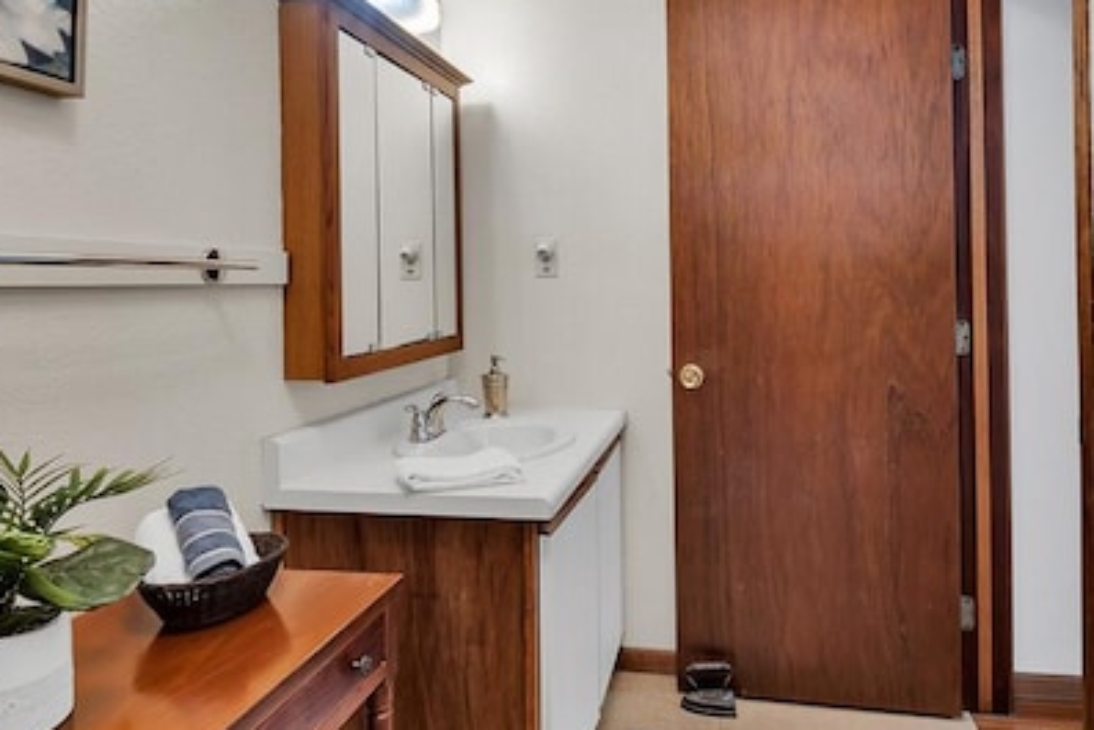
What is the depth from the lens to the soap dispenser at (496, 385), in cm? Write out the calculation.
Edge pixels: (494, 354), (494, 417)
Actual size across the line of sight ≈ 19.4 cm
Apparent size = 417 − 354 = 63 px
Focal length ≈ 750 px
Depth = focal length × actual size ÷ apparent size = 750 × 19.4 ÷ 63 = 231.0 cm
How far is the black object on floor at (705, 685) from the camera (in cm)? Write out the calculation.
Edge pixels: (709, 660), (709, 717)
Actual size across the line of sight ≈ 16.9 cm
Apparent size = 717 − 660 = 57 px
Depth = focal length × actual size ÷ apparent size = 750 × 16.9 ÷ 57 = 222.4 cm
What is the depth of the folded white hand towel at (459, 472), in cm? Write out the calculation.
Edge pixels: (396, 478), (520, 463)
Actual size across the line of sight ≈ 25.8 cm
Apparent size = √((520 − 396)² + (478 − 463)²) = 125 px
Depth = focal length × actual size ÷ apparent size = 750 × 25.8 ÷ 125 = 154.8 cm
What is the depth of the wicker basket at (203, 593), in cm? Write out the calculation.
Edge pixels: (147, 606), (286, 544)
Actual size across the line of sight ≈ 21.0 cm
Apparent size = √((286 − 147)² + (606 − 544)²) = 152 px
Depth = focal length × actual size ÷ apparent size = 750 × 21.0 ÷ 152 = 103.6 cm
